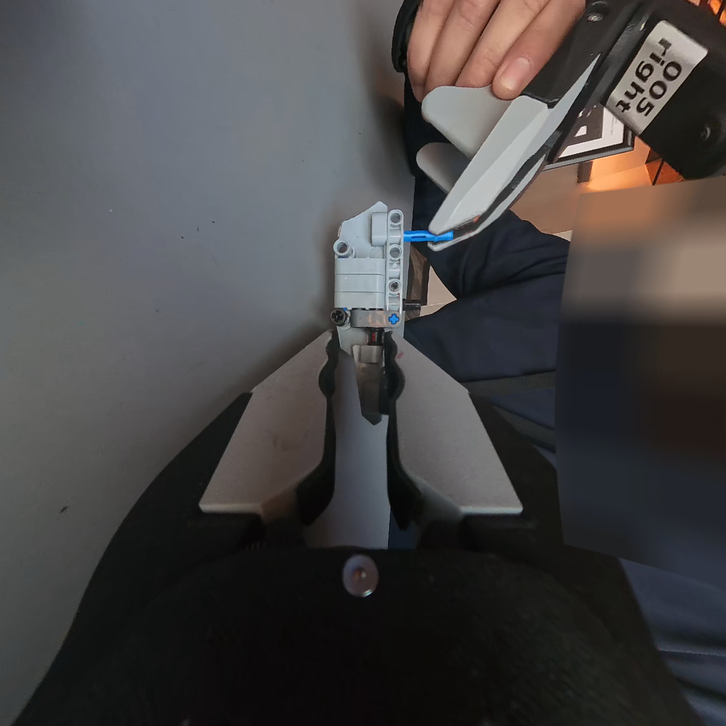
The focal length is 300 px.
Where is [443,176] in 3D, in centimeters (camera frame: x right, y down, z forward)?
(4.5, -10.6, 17.2)

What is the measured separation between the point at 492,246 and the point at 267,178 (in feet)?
1.175

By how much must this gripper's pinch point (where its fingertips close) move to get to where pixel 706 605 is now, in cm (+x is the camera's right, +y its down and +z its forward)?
(25.8, 19.6, 7.6)

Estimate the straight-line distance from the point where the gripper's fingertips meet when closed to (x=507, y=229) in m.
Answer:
0.354

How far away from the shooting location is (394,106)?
28.4 cm

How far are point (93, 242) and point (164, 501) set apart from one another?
0.200 ft

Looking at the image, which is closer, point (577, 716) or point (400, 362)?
point (577, 716)

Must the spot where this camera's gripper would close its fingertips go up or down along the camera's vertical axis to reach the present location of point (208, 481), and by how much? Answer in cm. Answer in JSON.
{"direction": "down", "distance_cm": 4.2}

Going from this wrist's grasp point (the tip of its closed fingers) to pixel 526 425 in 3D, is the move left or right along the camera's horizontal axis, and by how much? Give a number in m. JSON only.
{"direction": "right", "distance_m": 0.160}

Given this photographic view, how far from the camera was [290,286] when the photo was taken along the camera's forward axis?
0.133m

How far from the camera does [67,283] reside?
0.066 m

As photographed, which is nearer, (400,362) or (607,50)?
(400,362)

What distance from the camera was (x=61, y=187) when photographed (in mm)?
66

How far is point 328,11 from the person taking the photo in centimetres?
18.1

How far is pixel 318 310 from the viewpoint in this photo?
15.1 cm

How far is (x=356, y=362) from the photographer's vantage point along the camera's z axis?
5.63 inches

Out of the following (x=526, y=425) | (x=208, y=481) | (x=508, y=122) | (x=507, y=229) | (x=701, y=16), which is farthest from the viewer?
(x=507, y=229)

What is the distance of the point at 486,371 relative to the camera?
0.331m

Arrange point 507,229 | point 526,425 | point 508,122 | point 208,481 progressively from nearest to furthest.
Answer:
point 208,481
point 508,122
point 526,425
point 507,229

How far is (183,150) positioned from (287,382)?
0.077m

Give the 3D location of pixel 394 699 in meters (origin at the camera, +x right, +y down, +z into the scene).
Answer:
(0.004, 0.042, 0.038)

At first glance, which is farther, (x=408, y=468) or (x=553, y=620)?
(x=408, y=468)

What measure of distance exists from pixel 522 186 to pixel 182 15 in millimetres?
173

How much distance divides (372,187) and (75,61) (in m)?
0.179

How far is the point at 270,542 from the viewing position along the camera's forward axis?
0.188 ft

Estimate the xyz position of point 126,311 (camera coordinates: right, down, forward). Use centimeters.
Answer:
(-5.9, -1.3, 7.6)

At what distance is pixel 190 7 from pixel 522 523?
0.574 feet
